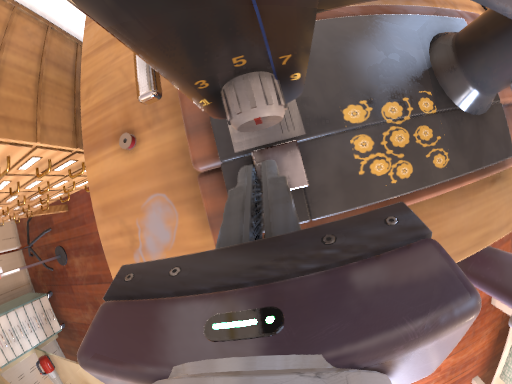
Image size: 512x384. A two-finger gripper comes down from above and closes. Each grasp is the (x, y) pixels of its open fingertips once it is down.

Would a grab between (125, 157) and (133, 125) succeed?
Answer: Yes

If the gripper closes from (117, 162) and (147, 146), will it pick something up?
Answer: No

